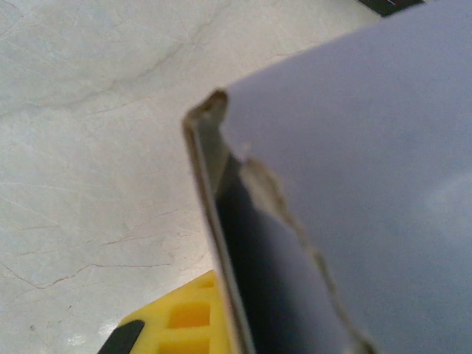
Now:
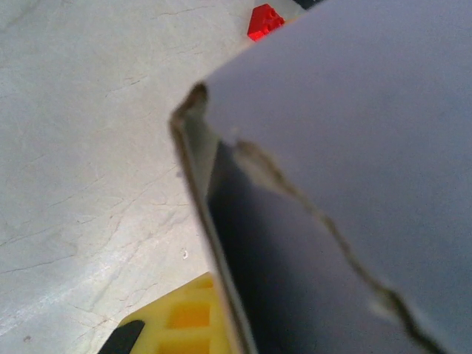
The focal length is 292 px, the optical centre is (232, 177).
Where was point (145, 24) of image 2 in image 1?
[260, 64]
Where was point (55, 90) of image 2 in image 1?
[178, 117]
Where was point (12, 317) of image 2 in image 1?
[113, 309]
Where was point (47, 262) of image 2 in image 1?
[147, 266]
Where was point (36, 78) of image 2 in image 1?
[166, 107]
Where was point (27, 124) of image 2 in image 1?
[153, 144]
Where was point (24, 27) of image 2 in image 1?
[165, 68]
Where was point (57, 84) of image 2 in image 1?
[181, 112]
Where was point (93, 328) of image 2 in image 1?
hidden
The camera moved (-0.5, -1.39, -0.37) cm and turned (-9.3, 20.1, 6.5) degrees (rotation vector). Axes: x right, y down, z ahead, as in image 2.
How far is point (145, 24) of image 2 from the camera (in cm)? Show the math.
Same point in image 1: (260, 64)
Lens distortion: small
With the camera's turn undone = (260, 64) rotated by (9.3, -20.1, -6.5) degrees = (136, 3)
Disparity in y = 3 - 24 = -21 px
Pixels from centre = 3 - 177 = -174 px
Depth = (focal length * move down - pixels from centre * move ahead) / disparity = (292 * (-1.39) - (-174) * (-0.37)) / (-21) = (-405.88 - 64.38) / (-21) = -470.26 / (-21) = 22.4 cm
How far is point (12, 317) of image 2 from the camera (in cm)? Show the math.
Same point in image 1: (113, 309)
Lens distortion: small
With the camera's turn undone = (113, 309) rotated by (9.3, -20.1, -6.5) degrees = (0, 298)
Disparity in y = 298 - 317 = -19 px
Pixels from centre = 298 - 177 = 121 px
Depth = (focal length * move down - pixels from centre * move ahead) / disparity = (292 * (-1.39) - 121 * (-0.37)) / (-19) = (-405.88 - (-44.77)) / (-19) = -361.11 / (-19) = 19.0 cm
